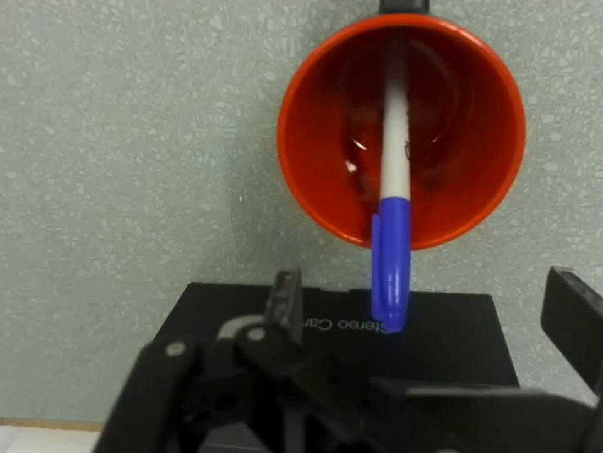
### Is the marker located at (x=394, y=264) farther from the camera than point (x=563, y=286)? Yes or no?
Yes.

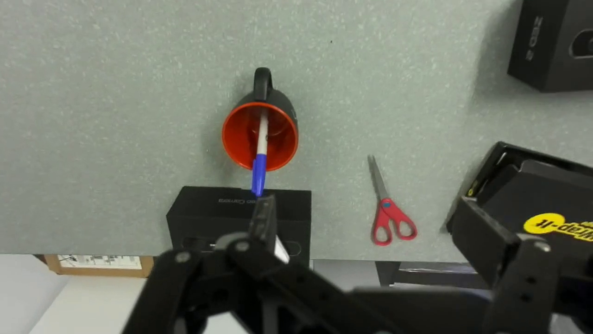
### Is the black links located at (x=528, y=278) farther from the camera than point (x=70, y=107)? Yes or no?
No.

